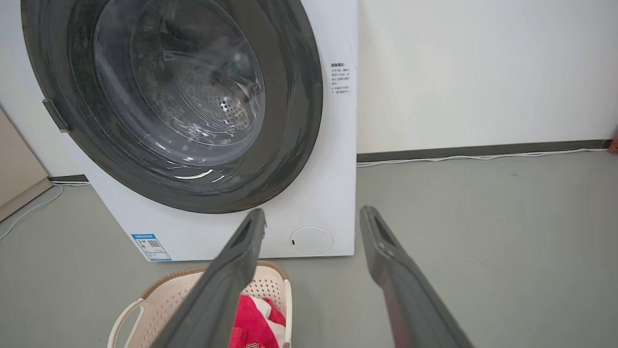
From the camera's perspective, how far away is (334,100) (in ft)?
1.278

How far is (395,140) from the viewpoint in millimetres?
943

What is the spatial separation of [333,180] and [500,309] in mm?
434

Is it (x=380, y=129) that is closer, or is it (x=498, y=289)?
(x=498, y=289)

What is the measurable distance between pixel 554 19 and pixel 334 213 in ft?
2.944

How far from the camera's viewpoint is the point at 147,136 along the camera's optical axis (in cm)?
45.2

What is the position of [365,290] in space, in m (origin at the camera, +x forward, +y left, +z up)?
(0.536, -0.132, -0.265)

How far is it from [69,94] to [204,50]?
0.812ft

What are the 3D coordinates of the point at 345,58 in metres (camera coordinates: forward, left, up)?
(0.358, -0.058, 0.178)

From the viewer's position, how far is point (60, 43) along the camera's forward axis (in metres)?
0.335

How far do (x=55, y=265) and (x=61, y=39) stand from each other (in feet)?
2.581

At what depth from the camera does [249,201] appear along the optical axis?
18.34 inches

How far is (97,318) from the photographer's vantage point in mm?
557

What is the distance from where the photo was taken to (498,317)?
0.452 metres

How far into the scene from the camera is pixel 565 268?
1.651 feet

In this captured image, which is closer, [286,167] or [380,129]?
[286,167]

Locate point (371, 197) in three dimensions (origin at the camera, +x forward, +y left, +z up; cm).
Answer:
(80.5, -21.7, -7.8)

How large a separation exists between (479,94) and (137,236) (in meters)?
1.161

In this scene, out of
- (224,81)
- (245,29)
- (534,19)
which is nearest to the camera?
(245,29)

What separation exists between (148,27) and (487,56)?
930mm

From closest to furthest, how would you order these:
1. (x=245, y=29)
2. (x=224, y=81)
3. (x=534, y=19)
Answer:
(x=245, y=29)
(x=224, y=81)
(x=534, y=19)

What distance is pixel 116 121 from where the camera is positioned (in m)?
0.427

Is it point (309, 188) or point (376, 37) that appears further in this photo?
point (376, 37)
